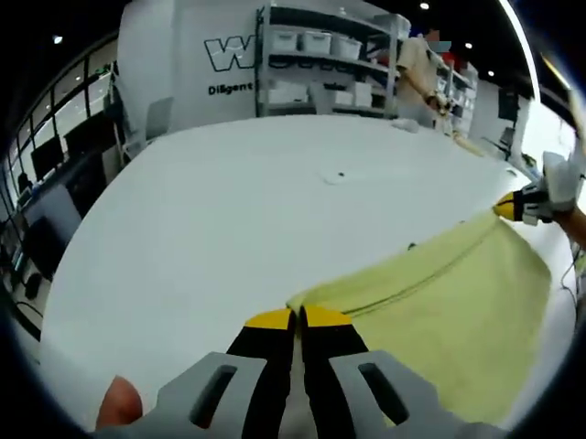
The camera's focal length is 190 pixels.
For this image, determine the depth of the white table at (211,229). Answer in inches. 7.6
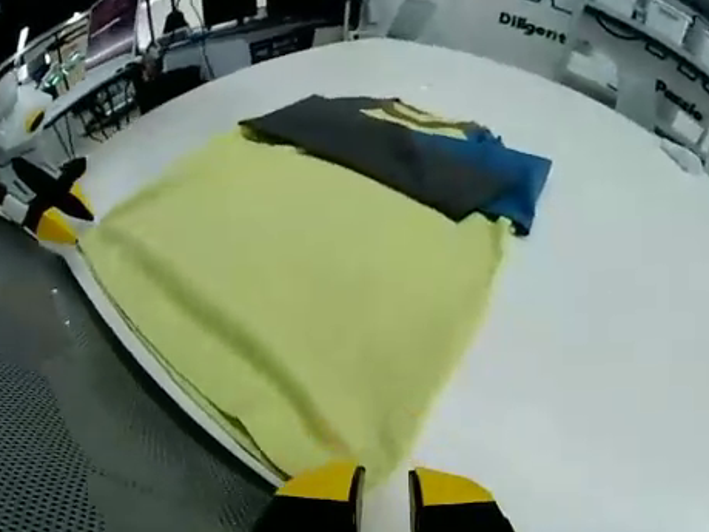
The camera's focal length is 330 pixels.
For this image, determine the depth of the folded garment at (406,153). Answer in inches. 12.4
